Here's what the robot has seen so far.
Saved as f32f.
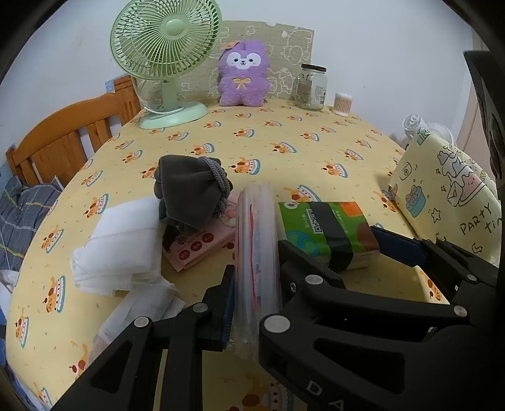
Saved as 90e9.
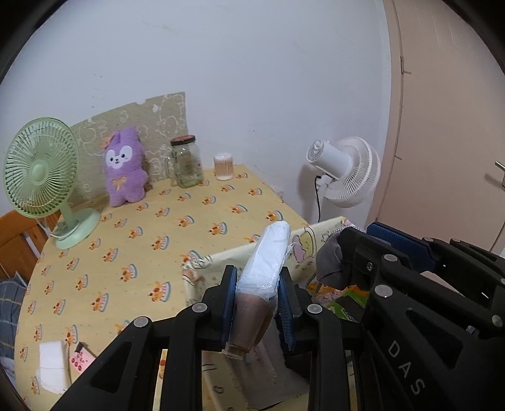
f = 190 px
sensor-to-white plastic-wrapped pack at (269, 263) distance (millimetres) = 113
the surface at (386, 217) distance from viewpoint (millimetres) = 1008
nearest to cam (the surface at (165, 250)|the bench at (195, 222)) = surface at (165, 250)
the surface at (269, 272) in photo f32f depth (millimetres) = 88
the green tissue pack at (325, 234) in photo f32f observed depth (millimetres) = 121
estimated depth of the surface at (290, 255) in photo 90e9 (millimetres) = 207
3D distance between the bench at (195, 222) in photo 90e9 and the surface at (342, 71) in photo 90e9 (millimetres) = 834
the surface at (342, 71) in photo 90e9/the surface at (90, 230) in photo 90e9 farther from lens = surface at (342, 71) in photo 90e9
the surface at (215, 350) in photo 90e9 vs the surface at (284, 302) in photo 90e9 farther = surface at (284, 302) in photo 90e9
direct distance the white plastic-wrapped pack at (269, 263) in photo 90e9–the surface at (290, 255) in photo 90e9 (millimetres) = 101
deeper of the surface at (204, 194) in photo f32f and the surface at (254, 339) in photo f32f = surface at (204, 194) in photo f32f
